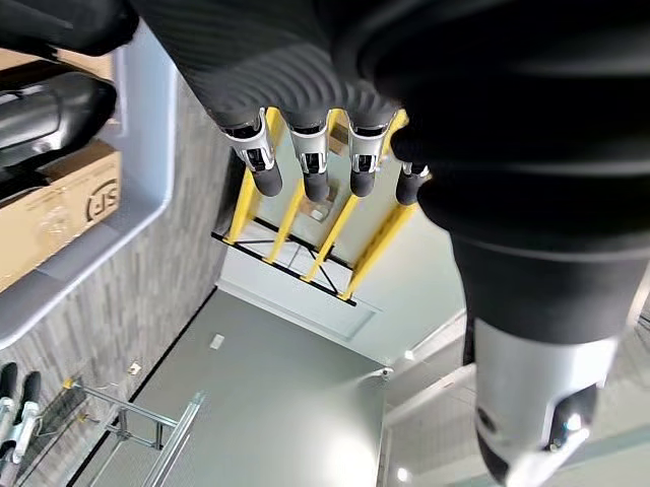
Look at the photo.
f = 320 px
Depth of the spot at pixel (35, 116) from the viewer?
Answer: 38.4 centimetres
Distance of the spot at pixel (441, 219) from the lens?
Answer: 6.2 centimetres
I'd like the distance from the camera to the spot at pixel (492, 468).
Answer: 7.4 centimetres
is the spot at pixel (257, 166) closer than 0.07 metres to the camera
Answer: No
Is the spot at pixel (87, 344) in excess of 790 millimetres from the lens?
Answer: Yes
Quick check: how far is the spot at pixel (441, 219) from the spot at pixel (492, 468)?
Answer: 5.9 centimetres
